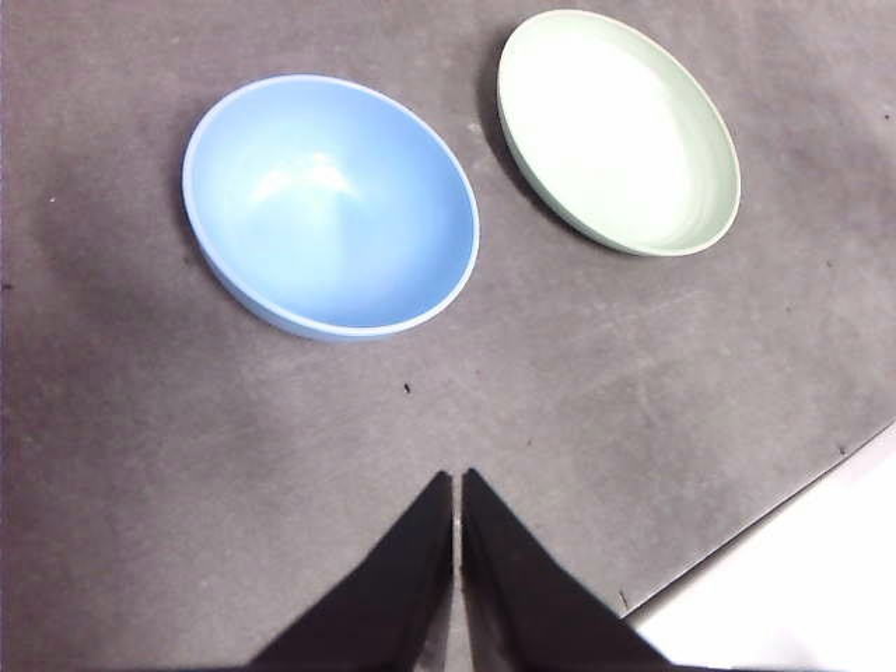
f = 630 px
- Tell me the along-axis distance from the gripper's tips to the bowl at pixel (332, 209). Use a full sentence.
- Along the tool axis, the bowl at pixel (332, 209) sits beyond the tool tip by 23.9 cm.
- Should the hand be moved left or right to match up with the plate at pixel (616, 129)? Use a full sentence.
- Relative to the end effector, the plate at pixel (616, 129) falls on the right.
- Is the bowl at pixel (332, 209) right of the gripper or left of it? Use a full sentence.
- In the photo, the bowl at pixel (332, 209) is found to the left of the gripper.
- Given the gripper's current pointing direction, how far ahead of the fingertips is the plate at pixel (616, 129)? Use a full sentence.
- For the fingertips to be even with the plate at pixel (616, 129), the arm must advance 39.2 cm.
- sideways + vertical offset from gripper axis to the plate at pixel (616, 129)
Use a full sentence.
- To center the plate at pixel (616, 129) on the tool axis, the gripper moves 11.6 cm right and 5.0 cm up.
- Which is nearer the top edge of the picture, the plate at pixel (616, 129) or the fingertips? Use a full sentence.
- The plate at pixel (616, 129) is closer to the top edge than the fingertips.
